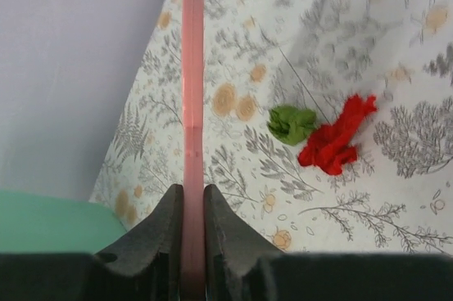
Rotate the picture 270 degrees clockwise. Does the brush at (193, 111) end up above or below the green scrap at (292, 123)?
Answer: below
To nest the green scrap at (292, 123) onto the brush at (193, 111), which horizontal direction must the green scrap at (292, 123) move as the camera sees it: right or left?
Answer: left
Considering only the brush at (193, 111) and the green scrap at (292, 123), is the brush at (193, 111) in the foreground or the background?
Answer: the foreground
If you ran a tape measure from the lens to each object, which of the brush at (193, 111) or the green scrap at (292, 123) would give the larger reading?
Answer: the green scrap
